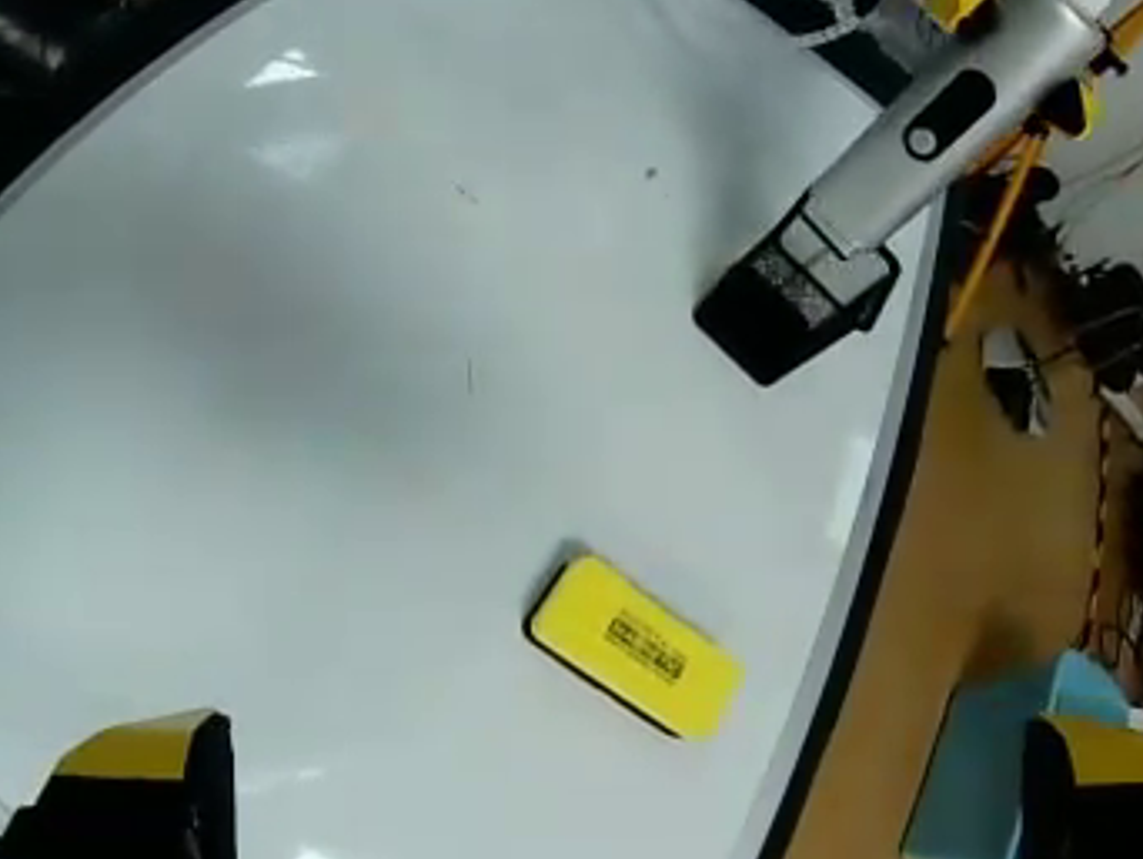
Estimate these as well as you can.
true width of the eraser at [633, 646]	53 mm
camera-nearest of the eraser at [633, 646] and the probe at [960, 105]	The probe
